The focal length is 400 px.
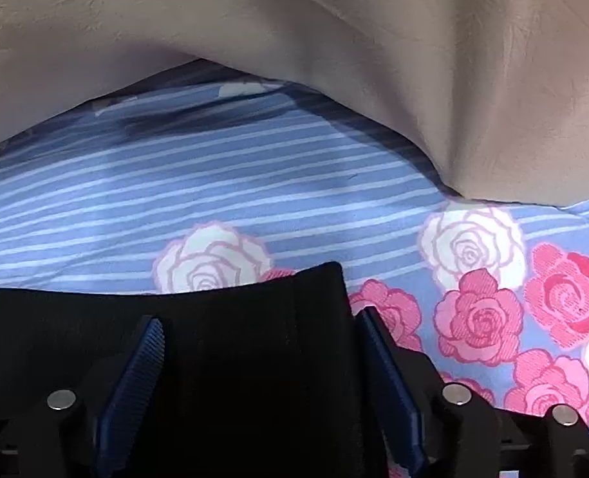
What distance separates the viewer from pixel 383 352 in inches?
4.00

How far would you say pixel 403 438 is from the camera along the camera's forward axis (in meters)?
0.077

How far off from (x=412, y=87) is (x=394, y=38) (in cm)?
2.0

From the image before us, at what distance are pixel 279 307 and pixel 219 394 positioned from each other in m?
0.036

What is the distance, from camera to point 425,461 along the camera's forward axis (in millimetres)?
66

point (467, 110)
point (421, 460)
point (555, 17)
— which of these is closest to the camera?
point (421, 460)

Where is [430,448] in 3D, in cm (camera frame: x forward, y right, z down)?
(6.8, 2.8, 4.1)

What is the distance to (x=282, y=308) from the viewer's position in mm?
135

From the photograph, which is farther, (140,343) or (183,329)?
(183,329)

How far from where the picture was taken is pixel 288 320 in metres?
0.133

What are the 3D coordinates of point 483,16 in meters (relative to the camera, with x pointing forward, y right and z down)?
(0.094, 0.058, -0.064)

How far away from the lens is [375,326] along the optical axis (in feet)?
0.370

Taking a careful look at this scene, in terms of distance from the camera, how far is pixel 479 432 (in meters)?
0.067

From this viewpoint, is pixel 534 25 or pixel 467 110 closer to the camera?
pixel 534 25

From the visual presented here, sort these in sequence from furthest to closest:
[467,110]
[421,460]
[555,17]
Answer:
[467,110] → [555,17] → [421,460]

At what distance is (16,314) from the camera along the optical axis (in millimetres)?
137

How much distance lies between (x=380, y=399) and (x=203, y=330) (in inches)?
2.56

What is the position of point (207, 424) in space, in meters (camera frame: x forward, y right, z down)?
(0.116, -0.027, 0.061)

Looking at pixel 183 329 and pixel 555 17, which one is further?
pixel 183 329

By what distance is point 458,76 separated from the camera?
11.6cm

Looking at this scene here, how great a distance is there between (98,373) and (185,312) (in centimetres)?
5.2

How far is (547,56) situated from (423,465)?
12.4cm

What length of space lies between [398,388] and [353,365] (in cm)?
3.4
